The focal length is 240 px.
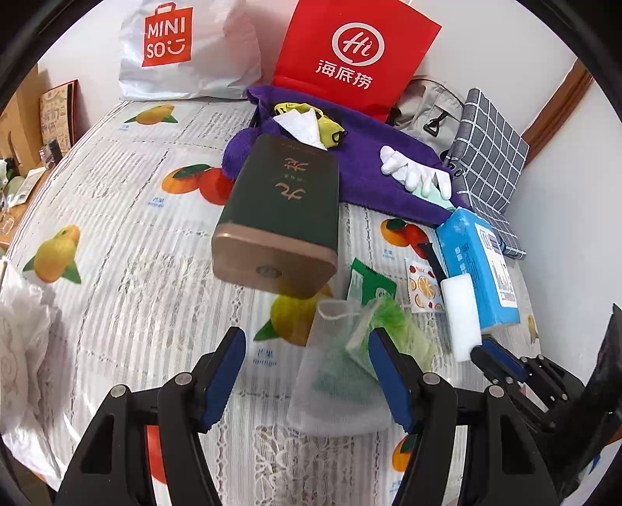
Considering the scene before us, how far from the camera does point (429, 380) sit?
71 millimetres

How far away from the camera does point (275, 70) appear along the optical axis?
0.300m

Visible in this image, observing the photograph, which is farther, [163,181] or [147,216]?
[163,181]

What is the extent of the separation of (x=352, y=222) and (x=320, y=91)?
0.272m

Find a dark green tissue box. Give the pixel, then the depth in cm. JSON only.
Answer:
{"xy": [280, 210], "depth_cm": 14.7}

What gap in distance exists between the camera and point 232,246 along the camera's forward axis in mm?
136

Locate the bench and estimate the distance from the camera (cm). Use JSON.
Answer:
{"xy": [128, 218], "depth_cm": 17.1}

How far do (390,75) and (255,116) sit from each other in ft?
0.842

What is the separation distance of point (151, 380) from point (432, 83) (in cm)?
58.4

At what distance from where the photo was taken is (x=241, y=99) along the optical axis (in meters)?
0.316

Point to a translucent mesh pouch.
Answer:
(338,374)

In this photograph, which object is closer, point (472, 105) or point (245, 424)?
point (245, 424)

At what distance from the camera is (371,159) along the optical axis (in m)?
0.331

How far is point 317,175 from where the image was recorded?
175mm

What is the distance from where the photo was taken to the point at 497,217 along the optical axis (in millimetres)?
421

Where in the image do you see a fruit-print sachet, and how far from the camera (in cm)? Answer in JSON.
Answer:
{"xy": [424, 286], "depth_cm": 24.5}

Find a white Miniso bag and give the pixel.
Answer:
[183, 47]

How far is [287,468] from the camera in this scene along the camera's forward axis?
0.127 m

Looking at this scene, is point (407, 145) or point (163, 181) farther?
point (407, 145)

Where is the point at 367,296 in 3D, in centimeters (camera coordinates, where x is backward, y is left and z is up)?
(-21.1, -5.5, -2.3)

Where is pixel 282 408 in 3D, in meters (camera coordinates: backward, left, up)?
(-0.148, 0.017, -0.097)

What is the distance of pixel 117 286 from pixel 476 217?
1.342 ft
